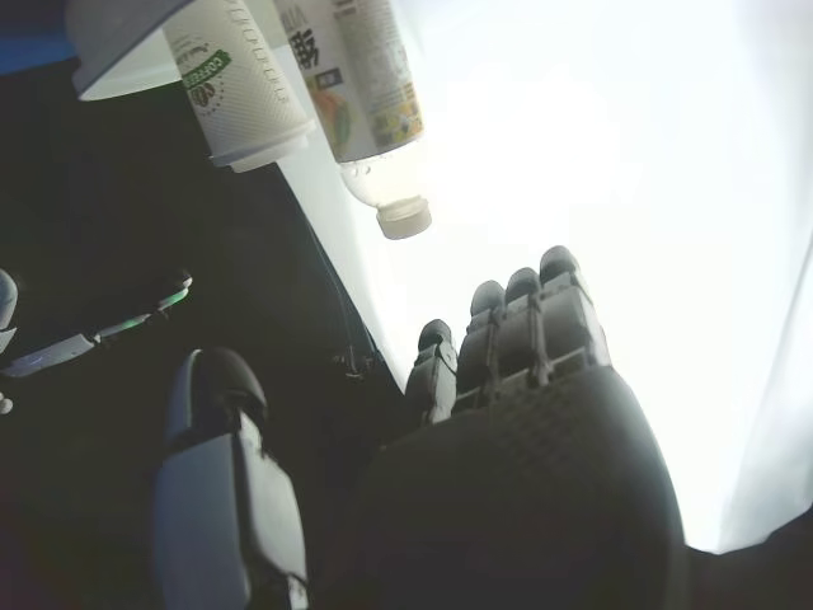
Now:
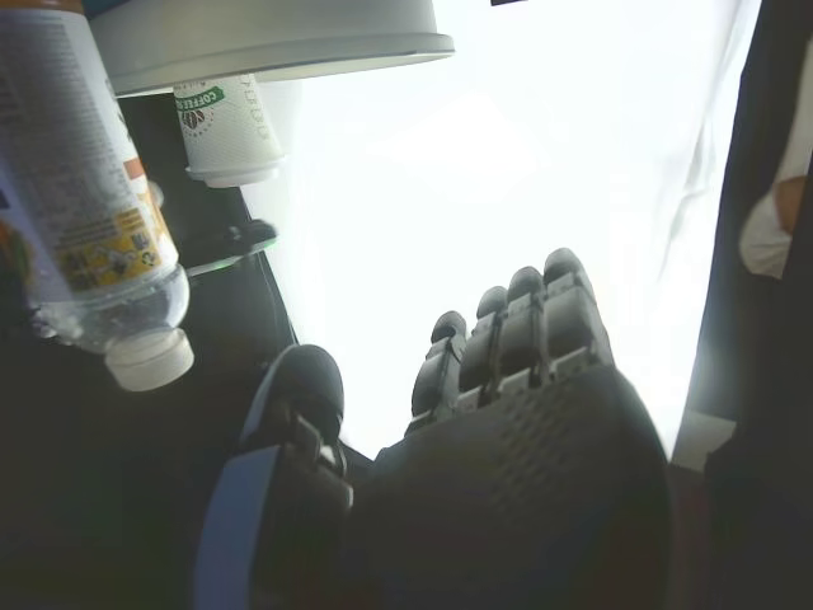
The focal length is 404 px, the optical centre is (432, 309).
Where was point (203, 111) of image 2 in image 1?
[212, 82]
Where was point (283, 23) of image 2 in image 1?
out of view
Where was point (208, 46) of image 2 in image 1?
out of view
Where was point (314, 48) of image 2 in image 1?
out of view
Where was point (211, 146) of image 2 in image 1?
[227, 123]
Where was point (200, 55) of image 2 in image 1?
out of view
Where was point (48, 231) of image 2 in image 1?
moved
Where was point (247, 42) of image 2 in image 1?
out of view
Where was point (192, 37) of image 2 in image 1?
out of view
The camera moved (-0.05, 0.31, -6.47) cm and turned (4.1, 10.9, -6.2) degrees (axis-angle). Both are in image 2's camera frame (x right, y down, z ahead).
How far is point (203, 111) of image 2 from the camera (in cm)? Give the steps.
In image 1: (212, 82)
Lens distortion: too large to triangulate
Estimated depth ≈ 30.5 cm
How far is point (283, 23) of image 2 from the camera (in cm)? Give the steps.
In image 1: out of view, so can't triangulate
Estimated depth ≈ 20.3 cm
